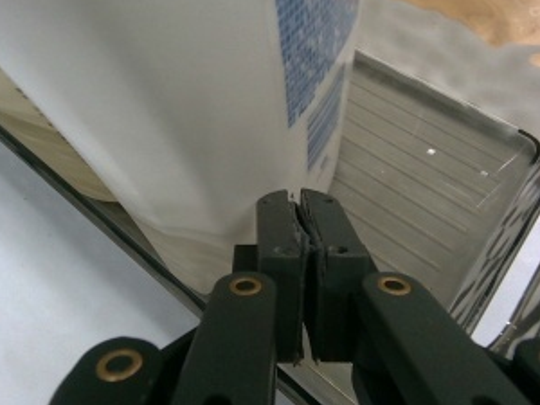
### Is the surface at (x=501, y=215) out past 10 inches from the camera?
no

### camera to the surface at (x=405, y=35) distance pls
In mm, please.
182 millimeters

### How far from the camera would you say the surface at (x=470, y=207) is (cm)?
16.9 centimeters

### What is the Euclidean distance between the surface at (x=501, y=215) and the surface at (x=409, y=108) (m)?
0.064 meters

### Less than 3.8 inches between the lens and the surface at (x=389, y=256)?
no

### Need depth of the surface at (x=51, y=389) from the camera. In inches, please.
5.9 inches

